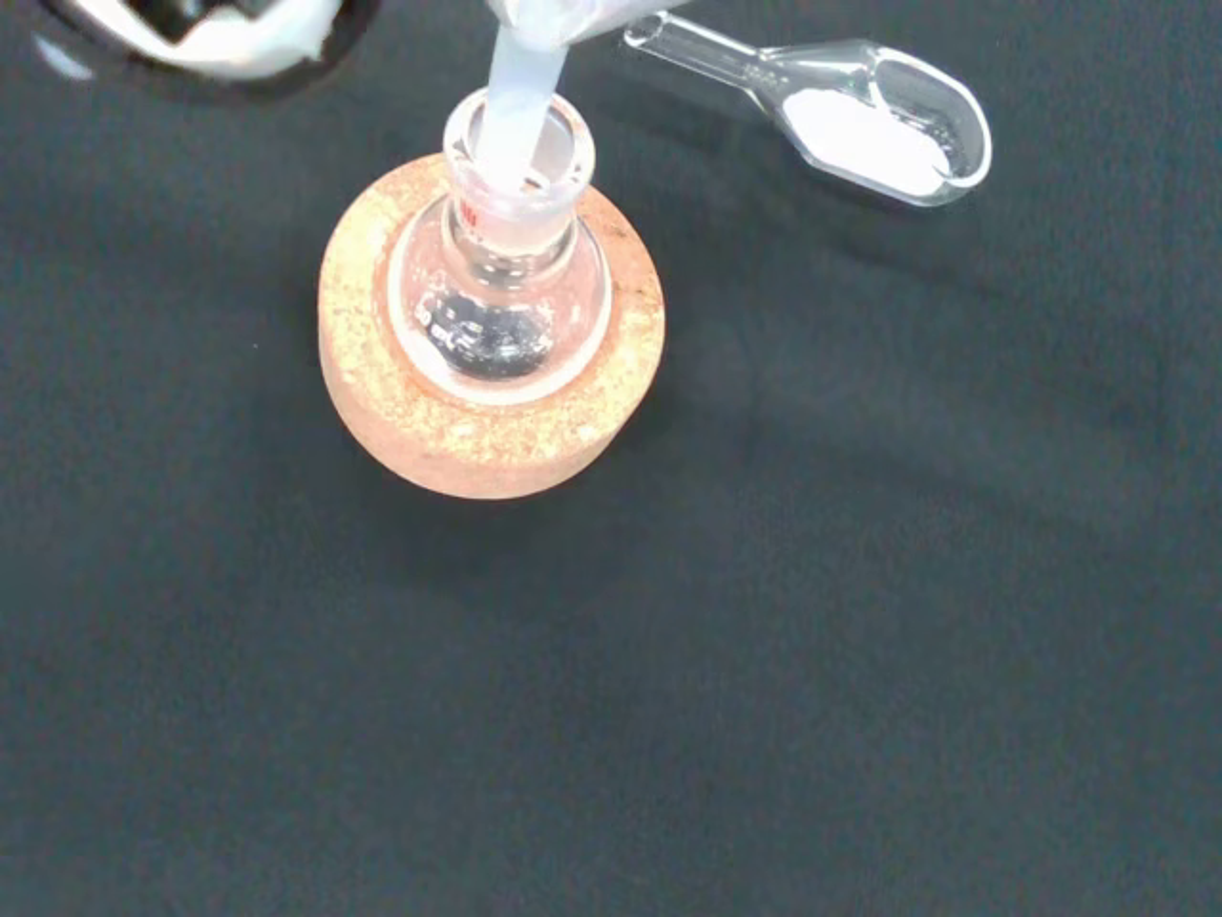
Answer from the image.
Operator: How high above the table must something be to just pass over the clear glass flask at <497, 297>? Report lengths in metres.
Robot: ~0.083 m.
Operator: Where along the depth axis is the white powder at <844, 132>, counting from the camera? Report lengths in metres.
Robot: ~0.331 m.
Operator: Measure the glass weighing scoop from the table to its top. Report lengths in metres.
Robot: ~0.021 m.
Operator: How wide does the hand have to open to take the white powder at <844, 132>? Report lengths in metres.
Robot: ~0.019 m.
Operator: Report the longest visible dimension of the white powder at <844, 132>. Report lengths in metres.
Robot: ~0.051 m.
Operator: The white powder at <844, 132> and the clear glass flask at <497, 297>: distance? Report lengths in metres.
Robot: ~0.135 m.
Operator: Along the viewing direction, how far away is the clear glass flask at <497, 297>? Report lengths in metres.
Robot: ~0.248 m.
